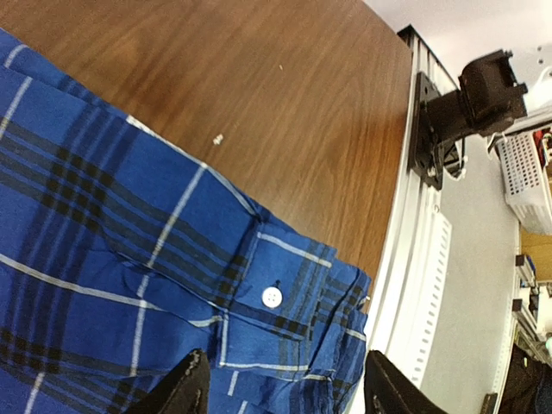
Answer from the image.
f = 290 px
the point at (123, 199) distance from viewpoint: 14.2 cm
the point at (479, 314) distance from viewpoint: 37.6 cm
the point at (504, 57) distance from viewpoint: 22.6 cm
